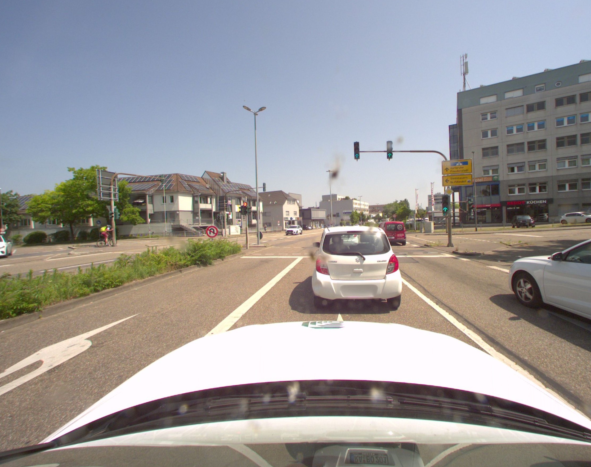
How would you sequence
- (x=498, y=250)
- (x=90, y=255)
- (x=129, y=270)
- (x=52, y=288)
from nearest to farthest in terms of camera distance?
(x=52, y=288) → (x=129, y=270) → (x=498, y=250) → (x=90, y=255)

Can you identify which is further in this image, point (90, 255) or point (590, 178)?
point (590, 178)

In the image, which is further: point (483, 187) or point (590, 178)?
point (483, 187)

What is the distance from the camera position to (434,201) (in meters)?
34.9

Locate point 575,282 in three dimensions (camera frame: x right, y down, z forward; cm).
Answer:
(408, 71, 339)

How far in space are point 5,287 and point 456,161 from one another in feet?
63.5

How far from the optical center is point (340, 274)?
444 centimetres

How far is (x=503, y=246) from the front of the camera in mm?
14740

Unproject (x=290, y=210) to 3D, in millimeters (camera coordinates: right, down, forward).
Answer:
(-1333, -6948, 79460)

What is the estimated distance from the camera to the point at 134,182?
168ft

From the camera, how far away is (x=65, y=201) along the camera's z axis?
141 feet

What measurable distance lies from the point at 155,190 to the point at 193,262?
43.6 metres

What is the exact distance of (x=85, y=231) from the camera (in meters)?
49.8

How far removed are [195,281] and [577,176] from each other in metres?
51.6

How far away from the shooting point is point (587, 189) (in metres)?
32.9

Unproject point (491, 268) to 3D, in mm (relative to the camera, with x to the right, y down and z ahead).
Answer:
(6569, 1181, 8069)

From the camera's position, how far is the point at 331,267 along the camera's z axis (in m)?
4.50

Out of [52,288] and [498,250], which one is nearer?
[52,288]

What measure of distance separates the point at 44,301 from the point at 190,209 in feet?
152

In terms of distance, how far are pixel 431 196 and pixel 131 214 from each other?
46.2m

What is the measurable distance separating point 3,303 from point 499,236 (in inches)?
1188

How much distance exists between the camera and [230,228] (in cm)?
4741

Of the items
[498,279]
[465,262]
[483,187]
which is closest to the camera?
[498,279]
